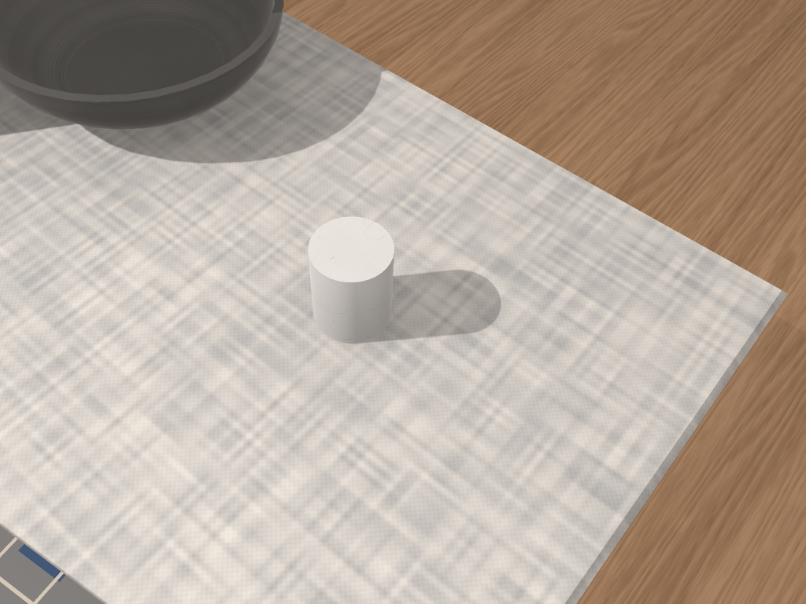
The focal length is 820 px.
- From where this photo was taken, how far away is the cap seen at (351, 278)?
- Its depth is about 19.8 centimeters.
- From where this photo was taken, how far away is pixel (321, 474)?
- Its depth is about 19.6 centimeters.
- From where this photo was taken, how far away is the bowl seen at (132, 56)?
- Its depth is about 28.1 centimeters.
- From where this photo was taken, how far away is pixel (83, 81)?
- Its depth is about 27.2 centimeters.
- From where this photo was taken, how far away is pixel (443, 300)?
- Its depth is about 22.9 centimeters.
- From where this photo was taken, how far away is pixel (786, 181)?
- Its depth is about 151.9 centimeters.
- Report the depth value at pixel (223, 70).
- Its depth is about 24.0 centimeters.
